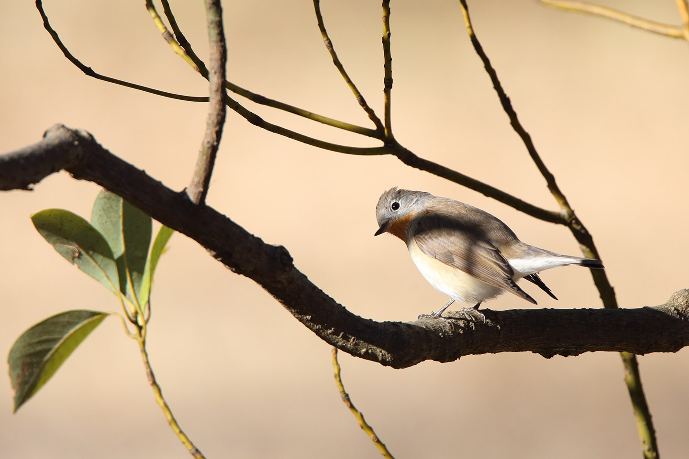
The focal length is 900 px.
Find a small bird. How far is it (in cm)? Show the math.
Location: (465, 249)
Edges: (376, 212), (601, 267)
Apparent size = √((601 - 376)² + (267 - 212)²) = 232 px
Physical size ≈ 10.0 cm
Depth = focal length × physical size / apparent size = 900 × 10.0 / 232 = 38.8 cm
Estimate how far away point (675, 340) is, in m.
0.296
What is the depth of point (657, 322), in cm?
29.5
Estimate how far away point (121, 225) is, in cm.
25.5
